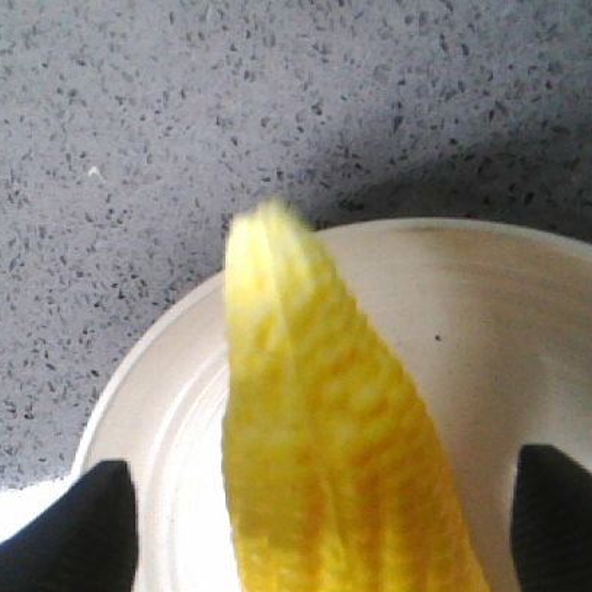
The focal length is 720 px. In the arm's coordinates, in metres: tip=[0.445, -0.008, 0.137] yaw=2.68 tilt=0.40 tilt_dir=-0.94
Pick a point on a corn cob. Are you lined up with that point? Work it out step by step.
Corn cob: at (341, 509)
Spot straight below the gripper: (339, 481)
Gap right in the picture ~ 0.000 m
Gap up in the picture ~ -0.005 m
Picture right, in the arm's axes = (cos(yaw), sin(yaw)) = (cos(2.68), sin(2.68)) = (-0.895, 0.445)
Picture up, in the arm's axes = (-sin(yaw), cos(yaw)) = (-0.445, -0.895)
Move = gap right * picture right + gap up * picture up = 0.000 * (-0.895, 0.445) + (-0.005) * (-0.445, -0.895) = (0.002, 0.004) m
Goal = tip + move = (0.445, -0.008) + (0.002, 0.004) = (0.447, -0.004) m
Distance to move = sqrt(0.002**2 + 0.004**2) = 0.004 m
Lined up (within 0.02 m)? 0.004 < 0.02, so yes
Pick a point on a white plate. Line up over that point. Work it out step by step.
White plate: at (573, 320)
Spot straight below the gripper: (339, 481)
Gap right in the picture ~ 0.036 m
Gap up in the picture ~ 0.024 m
Picture right, in the arm's axes = (cos(yaw), sin(yaw)) = (cos(2.68), sin(2.68)) = (-0.895, 0.445)
Picture up, in the arm's axes = (-sin(yaw), cos(yaw)) = (-0.445, -0.895)
Move = gap right * picture right + gap up * picture up = 0.036 * (-0.895, 0.445) + 0.024 * (-0.445, -0.895) = (-0.043, -0.005) m
Goal = tip + move = (0.445, -0.008) + (-0.043, -0.005) = (0.402, -0.013) m
Distance to move = sqrt((-0.043)**2 + (-0.005)**2) = 0.043 m
Already lined up (within 0.02 m)? 0.043 >= 0.02, so no
